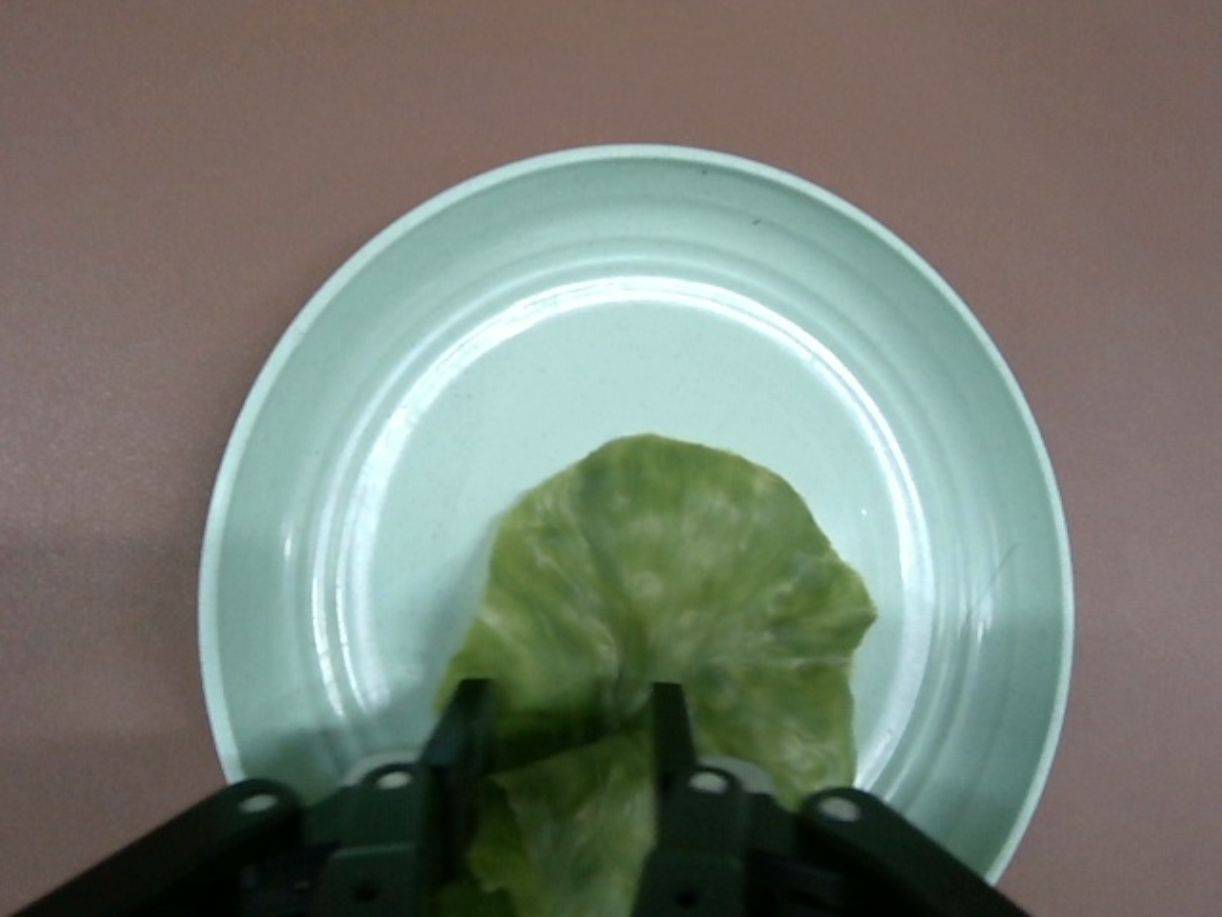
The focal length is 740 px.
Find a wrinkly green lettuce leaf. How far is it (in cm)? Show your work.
Location: (663, 562)
Edge pixels: (445, 676), (848, 676)
Size in the image = 848 − 445 = 403 px
Real size ≈ 8.8 cm
Distance = focal length × real size ÷ size in the image = 740 × 8.8 ÷ 403 = 16.2 cm
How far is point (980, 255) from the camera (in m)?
0.225
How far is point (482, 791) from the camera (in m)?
0.147
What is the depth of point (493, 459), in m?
0.171
